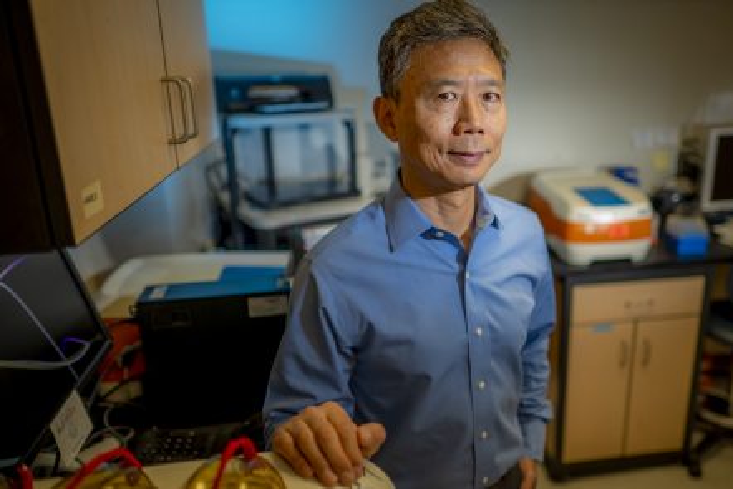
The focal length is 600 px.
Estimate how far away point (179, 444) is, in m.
1.25
